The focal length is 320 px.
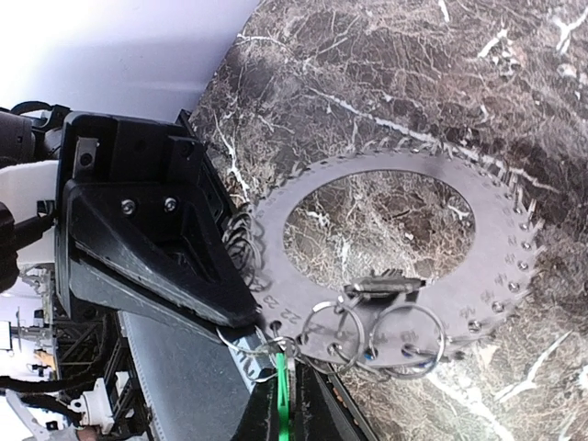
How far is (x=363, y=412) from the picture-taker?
0.243 metres

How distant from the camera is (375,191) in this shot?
0.891ft

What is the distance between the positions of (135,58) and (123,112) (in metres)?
0.108

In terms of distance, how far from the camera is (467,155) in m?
0.215

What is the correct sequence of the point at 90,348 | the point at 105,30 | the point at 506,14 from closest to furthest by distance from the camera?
the point at 506,14, the point at 105,30, the point at 90,348

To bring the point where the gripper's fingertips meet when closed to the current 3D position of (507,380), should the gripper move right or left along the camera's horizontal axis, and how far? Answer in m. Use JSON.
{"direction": "right", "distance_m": 0.158}

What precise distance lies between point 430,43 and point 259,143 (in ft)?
0.788

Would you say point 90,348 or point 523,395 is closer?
point 523,395

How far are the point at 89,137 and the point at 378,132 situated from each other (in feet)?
0.786

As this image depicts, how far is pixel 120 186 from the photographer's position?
118mm

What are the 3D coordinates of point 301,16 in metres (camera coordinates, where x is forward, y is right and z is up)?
(0.378, 0.023, 0.287)

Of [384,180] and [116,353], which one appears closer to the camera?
[384,180]

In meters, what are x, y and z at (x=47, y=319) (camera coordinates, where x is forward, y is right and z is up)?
(2.680, -2.629, -1.079)

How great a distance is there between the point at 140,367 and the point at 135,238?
65.2 centimetres

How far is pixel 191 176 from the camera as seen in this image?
0.149 meters

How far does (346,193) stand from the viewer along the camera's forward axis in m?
0.294

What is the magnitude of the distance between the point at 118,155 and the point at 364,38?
29.4 cm

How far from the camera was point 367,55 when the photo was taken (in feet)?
0.963

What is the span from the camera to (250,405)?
7.1 centimetres

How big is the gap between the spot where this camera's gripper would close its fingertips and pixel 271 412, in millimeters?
25

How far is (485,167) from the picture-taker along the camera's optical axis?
20.3 centimetres

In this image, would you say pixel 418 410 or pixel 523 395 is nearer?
pixel 523 395

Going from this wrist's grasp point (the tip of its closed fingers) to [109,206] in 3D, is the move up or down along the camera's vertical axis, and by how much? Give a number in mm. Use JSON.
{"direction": "up", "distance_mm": 58}

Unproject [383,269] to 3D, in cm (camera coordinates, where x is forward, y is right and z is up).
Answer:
(25.6, 8.3, -4.1)

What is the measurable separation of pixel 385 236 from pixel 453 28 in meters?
0.207

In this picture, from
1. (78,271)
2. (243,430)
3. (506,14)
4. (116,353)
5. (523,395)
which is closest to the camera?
(243,430)

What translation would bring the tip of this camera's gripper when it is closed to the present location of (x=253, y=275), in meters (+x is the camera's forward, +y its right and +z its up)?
(0.032, -0.013, 0.030)
